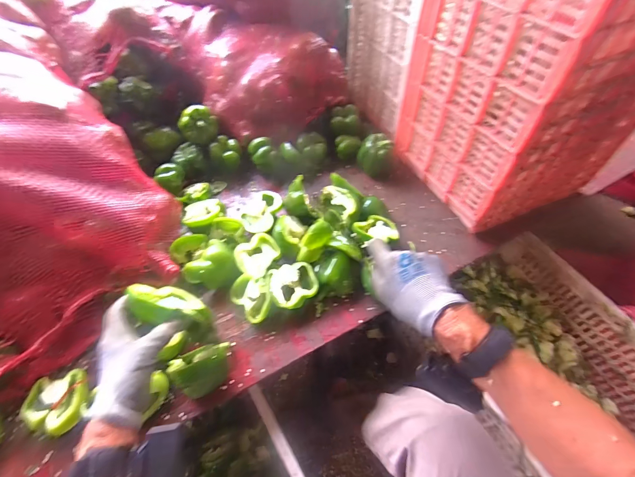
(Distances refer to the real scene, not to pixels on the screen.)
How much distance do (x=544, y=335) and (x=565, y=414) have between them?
541mm

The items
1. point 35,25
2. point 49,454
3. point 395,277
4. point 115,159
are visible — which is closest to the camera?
point 395,277

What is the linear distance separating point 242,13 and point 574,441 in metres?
1.051

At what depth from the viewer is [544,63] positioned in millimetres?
437

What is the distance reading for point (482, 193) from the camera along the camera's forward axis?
60.7 cm

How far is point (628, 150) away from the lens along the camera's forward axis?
80.7 cm

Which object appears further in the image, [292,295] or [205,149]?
[205,149]

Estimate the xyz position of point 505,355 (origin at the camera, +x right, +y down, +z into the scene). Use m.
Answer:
(0.197, 0.122, 0.332)

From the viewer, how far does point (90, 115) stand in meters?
0.582

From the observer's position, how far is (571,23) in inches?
15.61

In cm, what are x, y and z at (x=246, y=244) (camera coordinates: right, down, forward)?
(-13.3, 1.2, 59.6)

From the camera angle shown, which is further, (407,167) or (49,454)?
(407,167)

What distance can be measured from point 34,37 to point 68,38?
11.7 centimetres

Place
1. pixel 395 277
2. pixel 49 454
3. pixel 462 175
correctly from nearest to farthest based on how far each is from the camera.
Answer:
1. pixel 395 277
2. pixel 49 454
3. pixel 462 175

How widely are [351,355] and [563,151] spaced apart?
662 mm

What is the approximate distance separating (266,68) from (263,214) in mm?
366

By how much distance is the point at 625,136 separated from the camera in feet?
2.049

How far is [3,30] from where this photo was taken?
0.606 m

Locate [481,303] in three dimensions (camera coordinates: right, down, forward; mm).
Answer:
(392, 156, 757)

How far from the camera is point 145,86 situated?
0.783m

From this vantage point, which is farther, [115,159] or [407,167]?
[407,167]

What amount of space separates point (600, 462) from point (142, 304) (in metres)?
0.487

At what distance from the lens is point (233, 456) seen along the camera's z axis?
0.623 metres
